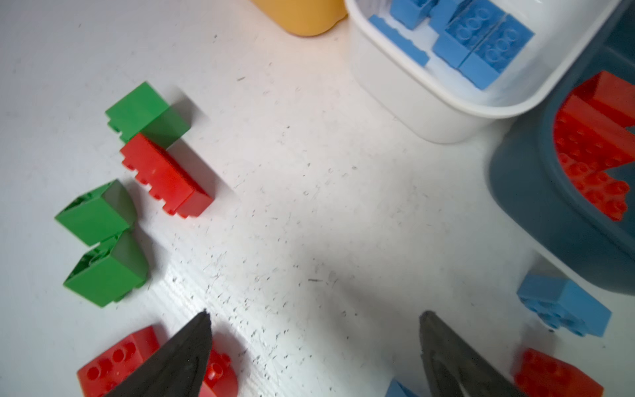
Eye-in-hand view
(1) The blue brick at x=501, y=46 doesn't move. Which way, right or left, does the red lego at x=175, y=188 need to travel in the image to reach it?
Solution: right
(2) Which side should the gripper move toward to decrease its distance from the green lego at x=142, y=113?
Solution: left
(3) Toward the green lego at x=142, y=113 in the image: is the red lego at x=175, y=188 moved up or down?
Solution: up
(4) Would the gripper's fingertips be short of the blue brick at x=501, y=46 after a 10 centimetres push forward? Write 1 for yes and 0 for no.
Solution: 1
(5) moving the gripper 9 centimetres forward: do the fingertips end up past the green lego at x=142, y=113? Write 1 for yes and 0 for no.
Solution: 0
